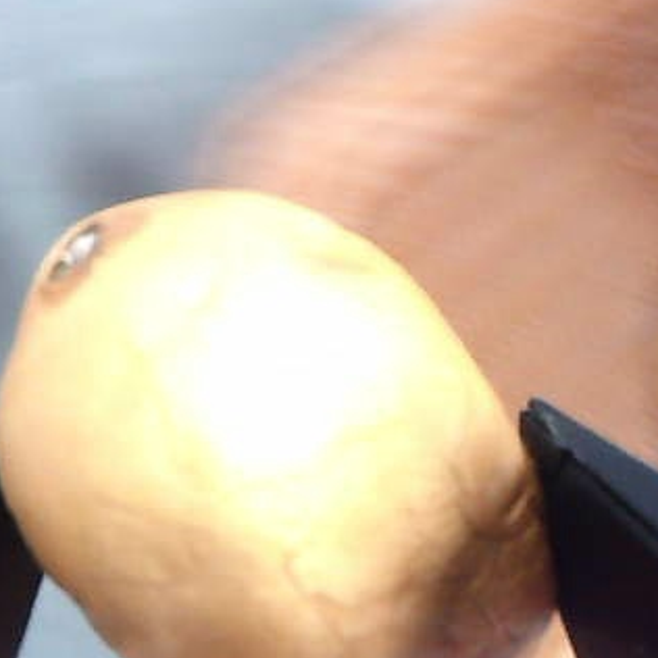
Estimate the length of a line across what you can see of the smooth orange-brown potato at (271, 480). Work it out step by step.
Real size ≈ 5.7 cm
Edges: (24, 532), (513, 430)
Size in the image = sqrt((513 - 24)^2 + (532 - 430)^2) = 500 px
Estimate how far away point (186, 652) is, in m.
0.095
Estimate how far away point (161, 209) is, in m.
0.110
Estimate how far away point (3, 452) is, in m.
0.102
